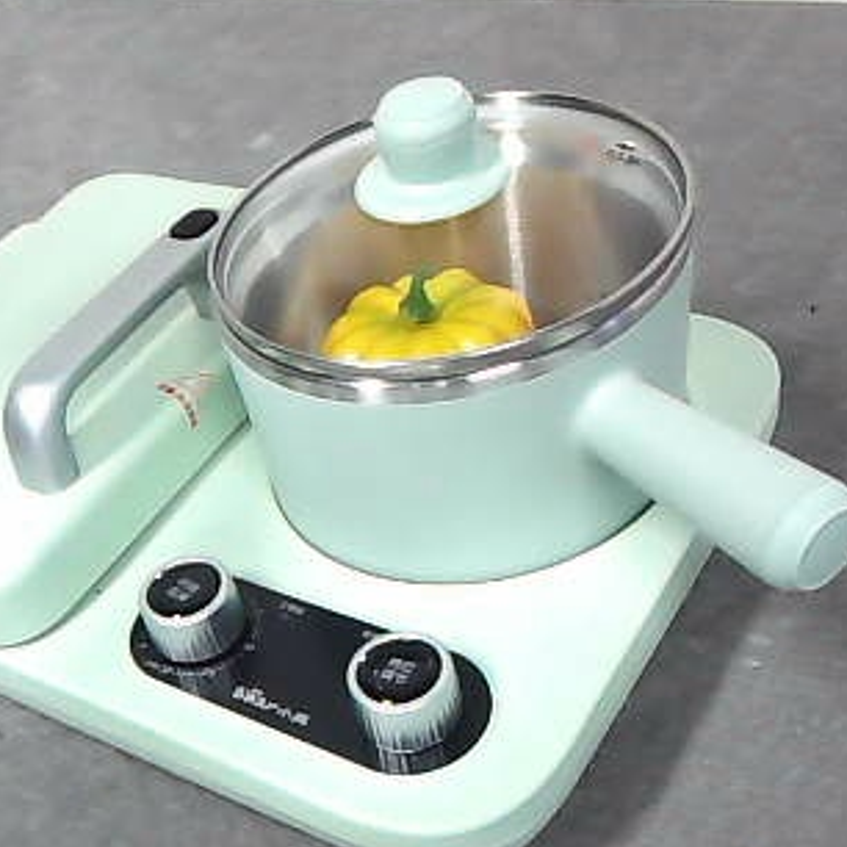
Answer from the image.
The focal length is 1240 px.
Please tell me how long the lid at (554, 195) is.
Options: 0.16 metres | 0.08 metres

0.16 metres

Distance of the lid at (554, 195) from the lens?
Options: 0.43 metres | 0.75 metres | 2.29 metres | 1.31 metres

0.43 metres

